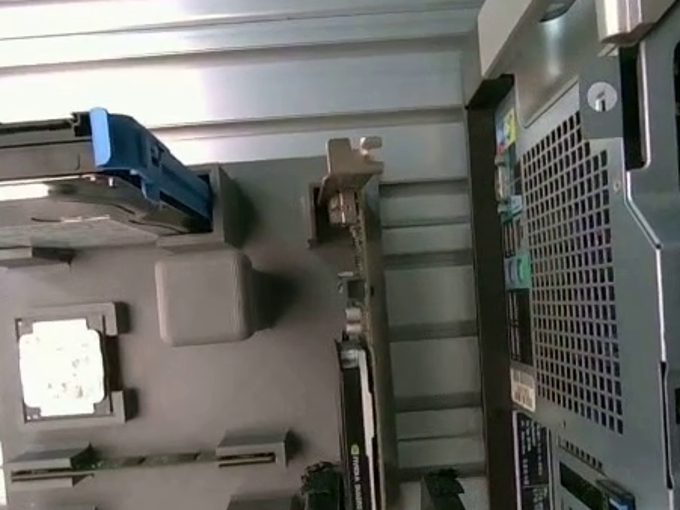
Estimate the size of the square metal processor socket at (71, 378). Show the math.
Real span ≈ 6.4 cm
Edge pixels: (65, 306), (75, 427)
Span in the image = √((75 − 65)² + (427 − 306)²) = 121 px
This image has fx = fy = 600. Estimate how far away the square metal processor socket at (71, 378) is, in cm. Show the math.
Depth = focal length × real span / span in the image = 600 × 6.4 / 121 = 31.7 cm
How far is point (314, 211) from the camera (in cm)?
28.6
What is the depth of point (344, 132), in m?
0.33
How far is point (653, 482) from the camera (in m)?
0.17
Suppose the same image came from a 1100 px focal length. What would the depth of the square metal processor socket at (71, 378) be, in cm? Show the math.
Depth = focal length × real span / span in the image = 1100 × 6.4 / 121 = 58.2 cm
